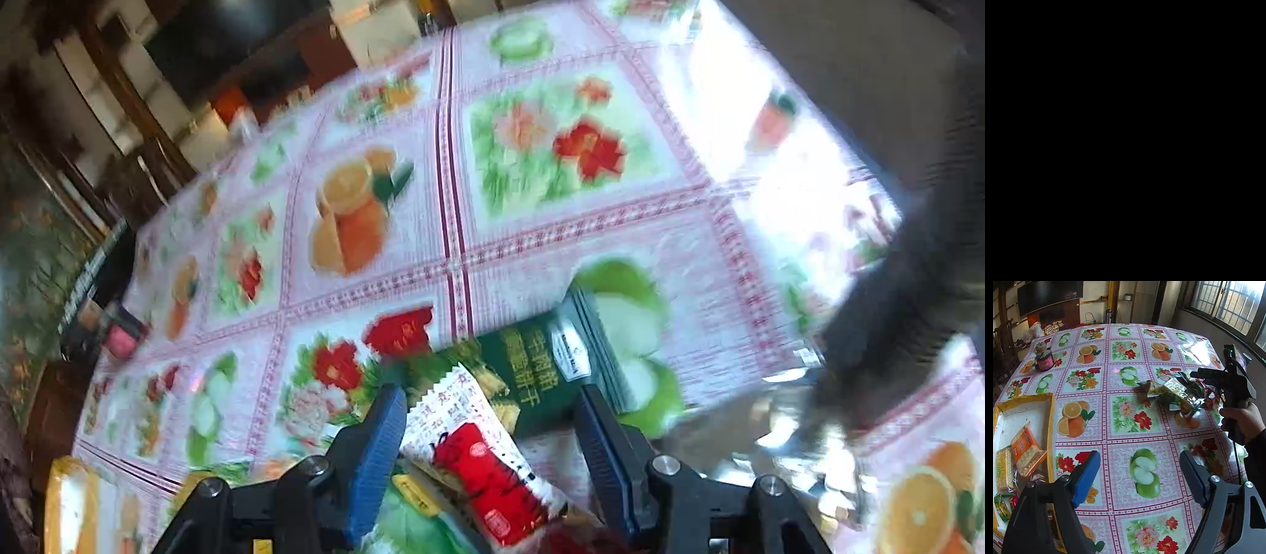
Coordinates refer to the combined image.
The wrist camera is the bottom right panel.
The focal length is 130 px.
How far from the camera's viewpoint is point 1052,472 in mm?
161

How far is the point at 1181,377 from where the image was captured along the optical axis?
1.115 feet

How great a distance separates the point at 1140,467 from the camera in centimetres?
20.1

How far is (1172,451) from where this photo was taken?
0.725 ft

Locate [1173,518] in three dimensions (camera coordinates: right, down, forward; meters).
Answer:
(0.067, 0.162, 0.151)

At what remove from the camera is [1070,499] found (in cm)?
5.8

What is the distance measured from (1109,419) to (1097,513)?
6.77 inches

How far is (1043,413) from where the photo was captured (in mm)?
244

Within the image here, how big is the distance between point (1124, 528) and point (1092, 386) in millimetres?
300

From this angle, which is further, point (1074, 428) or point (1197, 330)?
point (1197, 330)

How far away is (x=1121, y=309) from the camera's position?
1.59 meters

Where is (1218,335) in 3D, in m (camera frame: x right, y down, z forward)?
(0.926, -0.887, 0.921)

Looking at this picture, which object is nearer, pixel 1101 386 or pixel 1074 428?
pixel 1074 428

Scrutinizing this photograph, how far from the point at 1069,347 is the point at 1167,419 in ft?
1.37

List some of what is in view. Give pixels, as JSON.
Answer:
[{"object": "orange cracker packet", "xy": [1025, 447]}]

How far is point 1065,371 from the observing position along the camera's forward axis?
33.1 cm

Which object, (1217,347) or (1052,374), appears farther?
(1217,347)

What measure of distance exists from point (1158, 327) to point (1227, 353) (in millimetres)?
406
